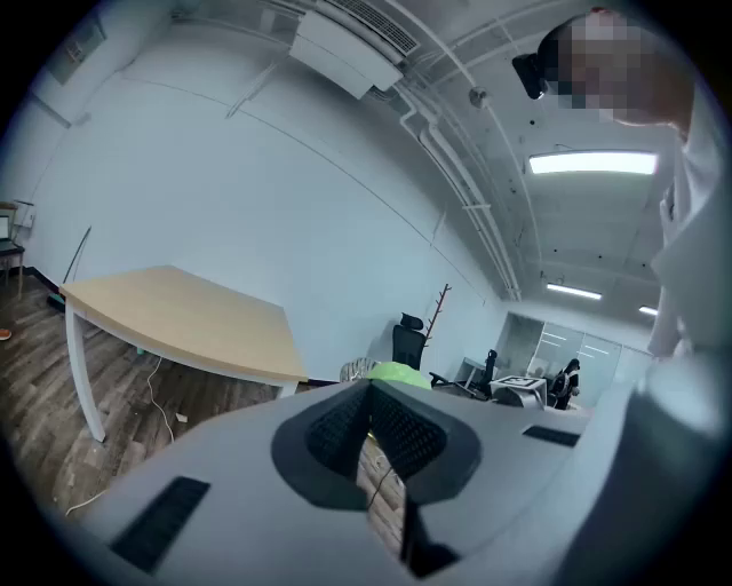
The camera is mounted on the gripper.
The real-world distance between the surface at 360,152 and the surface at 213,282 is approximately 1.76 m.
The real-world distance between the surface at 476,275 and the surface at 467,276 is approximately 0.37 m.
The real-world distance between the surface at 219,395 and the surface at 315,250 is approximately 1.39 m.
Seen from the camera, the surface at 360,152 lies at a depth of 1.44 m.
The picture puts the surface at 476,275 at a depth of 2.99 m.
The distance between the lens and the surface at 343,166 is 1.39 m.
The distance from the camera to the surface at 213,282 is 1.06 m.
